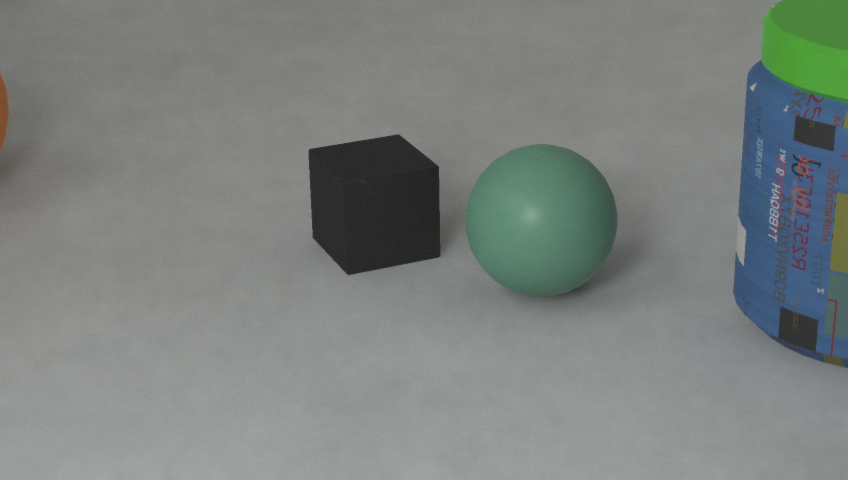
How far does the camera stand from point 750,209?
0.485m

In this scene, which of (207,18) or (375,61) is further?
(207,18)

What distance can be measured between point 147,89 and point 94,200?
5.21 inches

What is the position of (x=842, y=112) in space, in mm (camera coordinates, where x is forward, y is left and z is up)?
(447, -116, 35)

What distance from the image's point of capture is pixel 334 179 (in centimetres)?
53.8

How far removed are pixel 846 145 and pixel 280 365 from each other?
177 millimetres

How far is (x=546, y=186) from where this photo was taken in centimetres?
49.9

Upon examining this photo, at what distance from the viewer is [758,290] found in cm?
48.7

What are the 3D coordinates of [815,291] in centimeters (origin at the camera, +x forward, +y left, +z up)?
(46.8, -11.4, -1.5)

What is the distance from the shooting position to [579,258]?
503 millimetres

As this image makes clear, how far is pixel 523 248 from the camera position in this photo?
50.0 cm

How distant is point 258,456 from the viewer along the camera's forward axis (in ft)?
1.438

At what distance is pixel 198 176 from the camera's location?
2.069 feet

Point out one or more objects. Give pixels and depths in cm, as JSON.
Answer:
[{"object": "block", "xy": [375, 203], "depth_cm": 53.8}]

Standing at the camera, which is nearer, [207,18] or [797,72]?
[797,72]

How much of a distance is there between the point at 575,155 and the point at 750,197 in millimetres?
59

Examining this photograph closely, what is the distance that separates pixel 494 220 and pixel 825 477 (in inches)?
5.27

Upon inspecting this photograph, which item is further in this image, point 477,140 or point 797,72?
point 477,140
